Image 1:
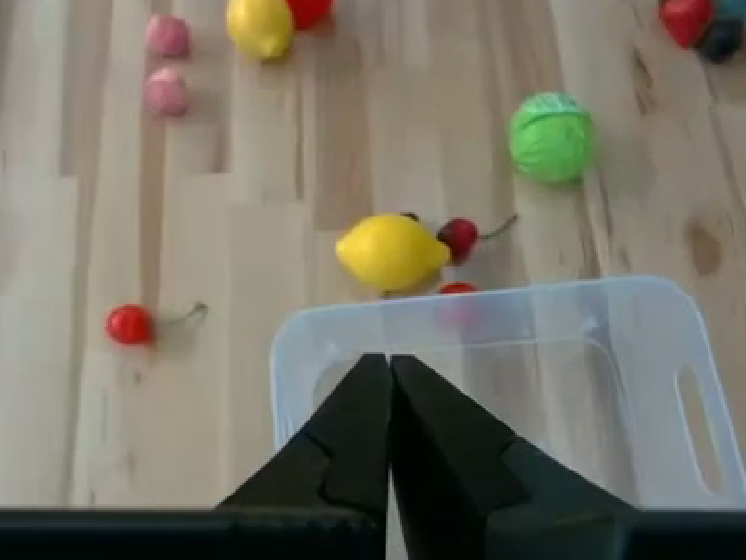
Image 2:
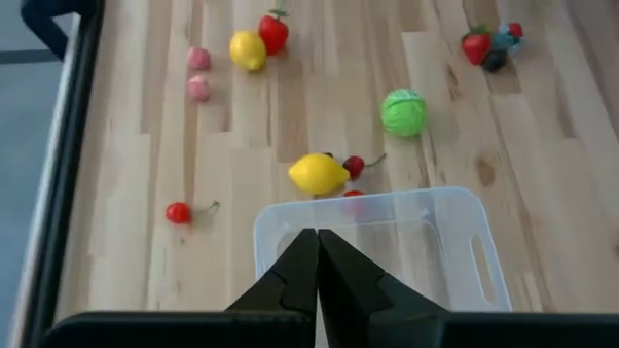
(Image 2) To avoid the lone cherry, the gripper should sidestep right.
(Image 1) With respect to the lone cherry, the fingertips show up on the right side of the frame.
